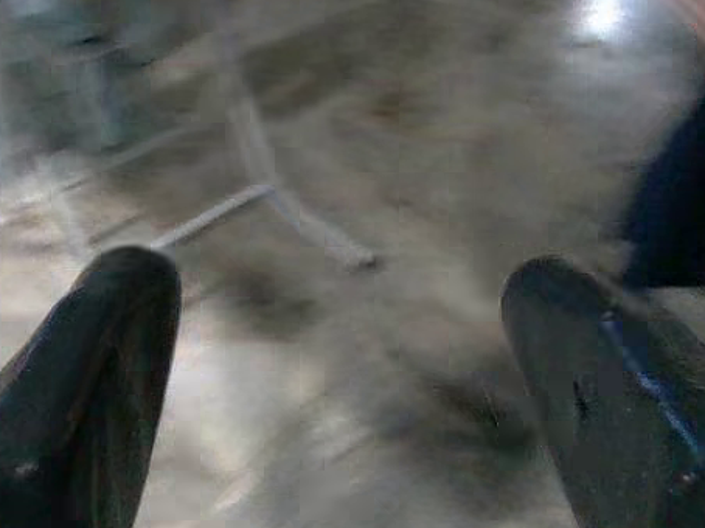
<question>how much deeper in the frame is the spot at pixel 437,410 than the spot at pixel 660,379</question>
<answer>905 mm</answer>
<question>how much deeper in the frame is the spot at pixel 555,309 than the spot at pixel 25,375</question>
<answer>26 mm</answer>
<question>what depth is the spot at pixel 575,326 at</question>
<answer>81 mm</answer>
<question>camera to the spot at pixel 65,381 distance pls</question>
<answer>61 mm</answer>
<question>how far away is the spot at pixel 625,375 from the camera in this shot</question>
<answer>70 mm</answer>
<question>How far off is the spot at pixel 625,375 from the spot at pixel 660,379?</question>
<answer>4 mm</answer>
